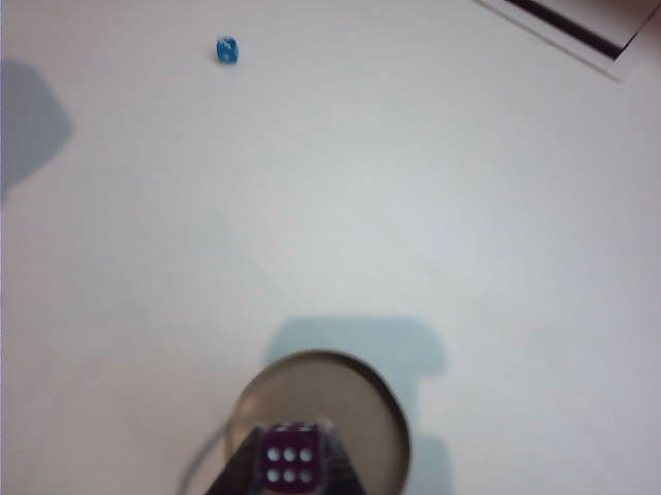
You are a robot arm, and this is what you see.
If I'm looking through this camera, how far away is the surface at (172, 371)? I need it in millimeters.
about 232 millimeters
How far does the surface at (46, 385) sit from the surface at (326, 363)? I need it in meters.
about 0.164 meters
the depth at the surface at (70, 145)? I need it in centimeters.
about 28.5 centimeters
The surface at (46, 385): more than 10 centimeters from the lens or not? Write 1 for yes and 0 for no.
1
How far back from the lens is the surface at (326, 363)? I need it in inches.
about 5.7 inches
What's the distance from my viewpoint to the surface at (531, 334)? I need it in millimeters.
about 243 millimeters
